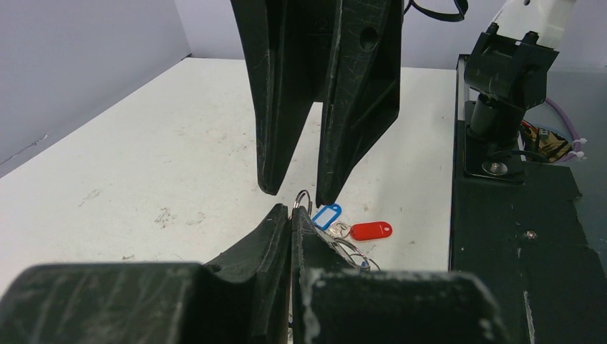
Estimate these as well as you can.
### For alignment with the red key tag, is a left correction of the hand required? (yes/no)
No.

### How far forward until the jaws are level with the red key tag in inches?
Around 3.8 inches.

